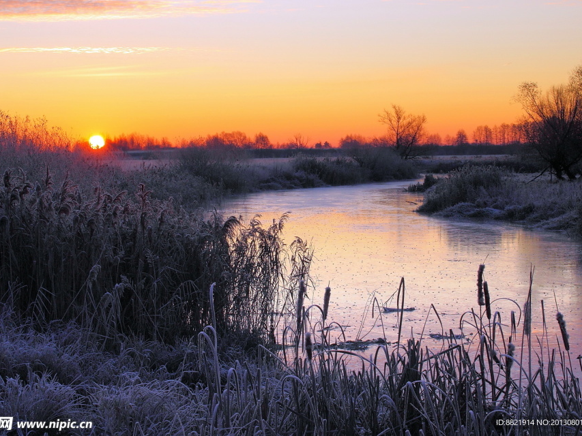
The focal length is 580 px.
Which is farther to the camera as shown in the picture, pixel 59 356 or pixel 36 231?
pixel 36 231

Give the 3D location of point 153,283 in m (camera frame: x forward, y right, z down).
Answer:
(5.38, -1.26, 0.60)

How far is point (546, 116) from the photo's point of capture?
25.6 m

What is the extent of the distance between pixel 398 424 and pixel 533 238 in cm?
1149

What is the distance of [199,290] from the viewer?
558 centimetres

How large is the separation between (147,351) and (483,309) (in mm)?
4329

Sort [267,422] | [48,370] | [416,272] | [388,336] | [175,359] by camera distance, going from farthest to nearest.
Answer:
[416,272], [388,336], [175,359], [48,370], [267,422]

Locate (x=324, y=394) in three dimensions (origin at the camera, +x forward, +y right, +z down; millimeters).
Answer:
(3316, 190, 1005)

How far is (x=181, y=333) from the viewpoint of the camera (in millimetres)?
5504

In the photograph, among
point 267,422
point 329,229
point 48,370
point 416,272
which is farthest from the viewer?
point 329,229

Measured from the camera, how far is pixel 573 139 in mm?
25147

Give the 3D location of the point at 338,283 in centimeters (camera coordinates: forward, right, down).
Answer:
(866, 70, 97)

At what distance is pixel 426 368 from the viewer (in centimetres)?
481

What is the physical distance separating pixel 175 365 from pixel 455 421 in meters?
2.35

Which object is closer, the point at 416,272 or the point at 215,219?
the point at 215,219

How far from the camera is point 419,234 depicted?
14372mm

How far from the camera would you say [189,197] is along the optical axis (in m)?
19.9

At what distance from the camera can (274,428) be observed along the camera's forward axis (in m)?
3.21

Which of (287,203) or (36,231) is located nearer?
(36,231)

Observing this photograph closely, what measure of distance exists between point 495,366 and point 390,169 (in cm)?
4167

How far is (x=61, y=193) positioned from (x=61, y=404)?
10.5 feet

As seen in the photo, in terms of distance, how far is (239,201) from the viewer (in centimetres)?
2484

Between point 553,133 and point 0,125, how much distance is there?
21556 mm
